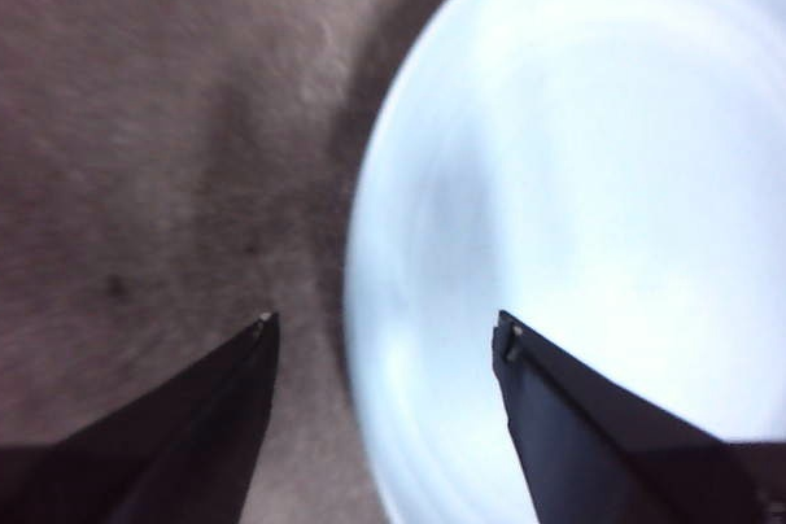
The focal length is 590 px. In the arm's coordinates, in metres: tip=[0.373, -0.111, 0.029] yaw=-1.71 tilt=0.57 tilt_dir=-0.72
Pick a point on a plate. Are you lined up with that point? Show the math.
Plate: pixel (584, 200)
Going straight down, the gripper lands at: (375, 329)
Offset right in the picture ≈ 0.064 m
Offset up in the picture ≈ 0.034 m
Picture right, in the arm's axes = (cos(yaw), sin(yaw)) = (cos(-1.71), sin(-1.71)) = (-0.139, -0.990)
Picture up, in the arm's axes = (-sin(yaw), cos(yaw)) = (0.990, -0.139)
Move = offset right * picture right + offset up * picture up = 0.064 * (-0.139, -0.990) + 0.034 * (0.990, -0.139) = (0.025, -0.068) m
Goal = tip + move = (0.373, -0.111) + (0.025, -0.068) = (0.398, -0.179) m
Length of the move = sqrt(0.025^2 + (-0.068)^2) = 0.072 m
Lined up (within 0.02 m)? 0.072 >= 0.02, so no
